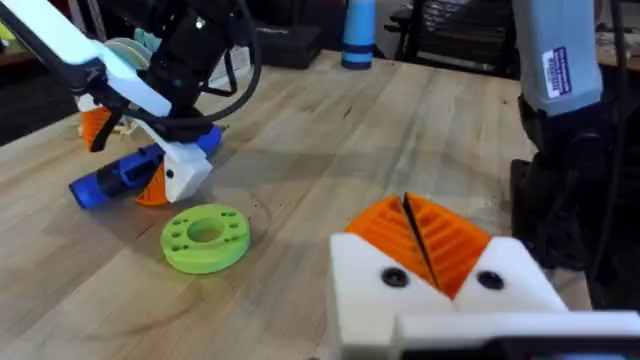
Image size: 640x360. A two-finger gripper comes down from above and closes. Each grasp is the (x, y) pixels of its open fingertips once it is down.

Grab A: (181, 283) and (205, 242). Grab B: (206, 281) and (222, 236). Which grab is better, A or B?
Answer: A

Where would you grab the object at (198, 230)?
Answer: [[206, 289], [210, 238]]

